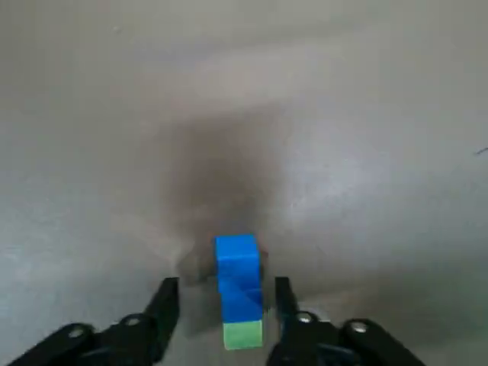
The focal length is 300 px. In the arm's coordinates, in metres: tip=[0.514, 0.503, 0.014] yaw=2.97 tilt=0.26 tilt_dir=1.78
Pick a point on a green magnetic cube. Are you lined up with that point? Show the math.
Green magnetic cube: at (245, 335)
Where the gripper would land: (228, 287)
Gap right in the picture ≈ 0.007 m
Gap up in the picture ≈ -0.012 m
Picture right, in the arm's axes = (cos(yaw), sin(yaw)) = (cos(2.97), sin(2.97)) = (-0.985, 0.171)
Picture up, in the arm's axes = (-sin(yaw), cos(yaw)) = (-0.171, -0.985)
Move = gap right × picture right + gap up × picture up = 0.007 × (-0.985, 0.171) + (-0.012) × (-0.171, -0.985) = (-0.005, 0.013) m
Goal = tip + move = (0.514, 0.503) + (-0.005, 0.013) = (0.509, 0.516) m
Length of the move = √((-0.005)² + 0.013²) = 0.014 m
Lined up (within 0.02 m)? 0.014 < 0.02, so yes
